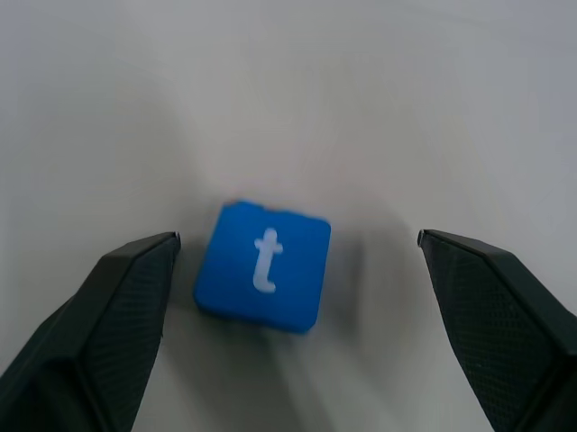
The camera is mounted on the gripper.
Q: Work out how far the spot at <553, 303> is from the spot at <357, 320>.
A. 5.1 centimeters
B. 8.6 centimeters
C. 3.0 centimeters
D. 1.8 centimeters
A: A
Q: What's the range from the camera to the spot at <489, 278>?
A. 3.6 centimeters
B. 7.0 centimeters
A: B
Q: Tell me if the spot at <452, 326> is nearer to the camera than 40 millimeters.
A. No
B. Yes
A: A
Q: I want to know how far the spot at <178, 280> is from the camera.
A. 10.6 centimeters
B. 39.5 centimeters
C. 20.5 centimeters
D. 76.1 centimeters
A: A
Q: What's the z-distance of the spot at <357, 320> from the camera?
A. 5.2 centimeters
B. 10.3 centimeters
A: B
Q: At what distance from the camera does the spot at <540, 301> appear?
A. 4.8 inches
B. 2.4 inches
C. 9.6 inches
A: B
